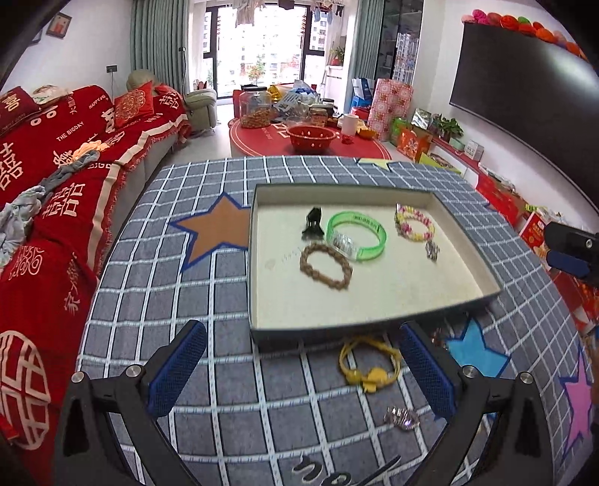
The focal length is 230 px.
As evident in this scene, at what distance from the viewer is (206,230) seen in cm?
28.2

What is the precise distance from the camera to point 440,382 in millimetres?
64

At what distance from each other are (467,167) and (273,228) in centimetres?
204.5

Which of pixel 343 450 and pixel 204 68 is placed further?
pixel 204 68

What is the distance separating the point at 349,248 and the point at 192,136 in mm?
2622

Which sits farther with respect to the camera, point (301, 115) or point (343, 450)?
point (301, 115)

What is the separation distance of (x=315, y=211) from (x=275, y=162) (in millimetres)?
229

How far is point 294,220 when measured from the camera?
0.302 metres

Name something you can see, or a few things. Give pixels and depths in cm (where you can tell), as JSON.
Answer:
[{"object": "black clip", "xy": [313, 222], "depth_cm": 27.3}, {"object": "braided brown bracelet", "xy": [325, 265]}, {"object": "yellow cord bracelet", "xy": [369, 365]}, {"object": "green bangle", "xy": [356, 236]}, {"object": "round red table", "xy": [262, 141], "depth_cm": 85.6}, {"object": "shallow tray", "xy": [374, 329], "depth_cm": 18.5}]

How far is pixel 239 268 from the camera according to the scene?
24.5 cm

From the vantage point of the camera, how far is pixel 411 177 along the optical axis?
449 millimetres

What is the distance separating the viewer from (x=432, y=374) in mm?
71

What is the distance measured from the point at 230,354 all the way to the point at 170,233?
19.0cm

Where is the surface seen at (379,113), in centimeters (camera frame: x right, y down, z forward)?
(85.6, -158.5, 210.5)

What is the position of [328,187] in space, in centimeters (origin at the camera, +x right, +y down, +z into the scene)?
(3.8, -9.7, 31.8)

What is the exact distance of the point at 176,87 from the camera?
2.109 meters

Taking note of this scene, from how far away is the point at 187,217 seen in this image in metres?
0.299
